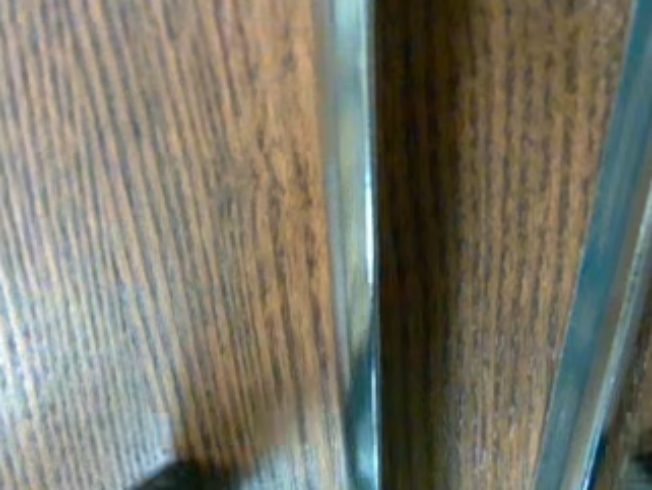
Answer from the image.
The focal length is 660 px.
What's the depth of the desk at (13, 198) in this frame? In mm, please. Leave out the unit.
85

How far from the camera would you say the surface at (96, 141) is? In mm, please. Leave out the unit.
81

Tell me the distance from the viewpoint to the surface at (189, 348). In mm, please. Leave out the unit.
90

